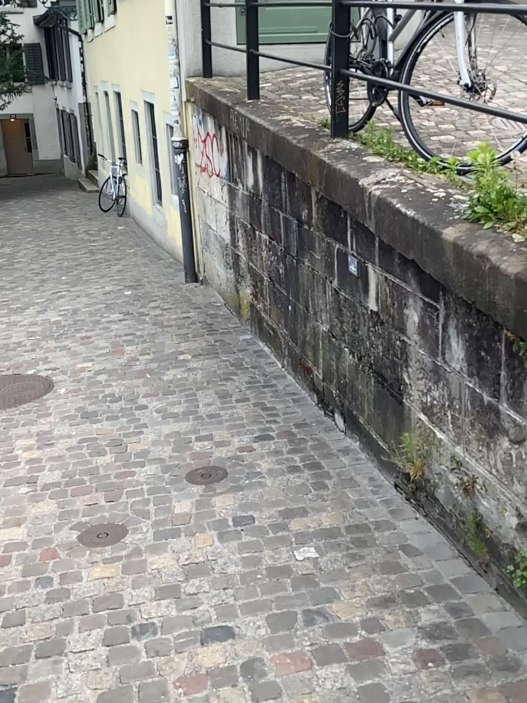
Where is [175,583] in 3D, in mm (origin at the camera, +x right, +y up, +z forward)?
(-300, -786, 2981)

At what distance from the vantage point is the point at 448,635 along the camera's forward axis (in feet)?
8.48

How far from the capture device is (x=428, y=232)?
275 centimetres

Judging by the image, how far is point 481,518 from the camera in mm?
2803

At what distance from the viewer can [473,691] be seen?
7.69 feet

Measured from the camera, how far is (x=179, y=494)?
3660 millimetres

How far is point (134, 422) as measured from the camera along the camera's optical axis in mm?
4528

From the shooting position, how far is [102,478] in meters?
3.87

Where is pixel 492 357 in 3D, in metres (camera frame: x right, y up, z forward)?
(0.71, -0.02, 2.63)

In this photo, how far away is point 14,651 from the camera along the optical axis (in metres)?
2.67

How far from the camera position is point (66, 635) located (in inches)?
108

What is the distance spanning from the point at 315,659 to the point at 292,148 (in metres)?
2.53

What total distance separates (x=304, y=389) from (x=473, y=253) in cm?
248

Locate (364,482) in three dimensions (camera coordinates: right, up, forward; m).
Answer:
(0.42, -0.55, 3.64)
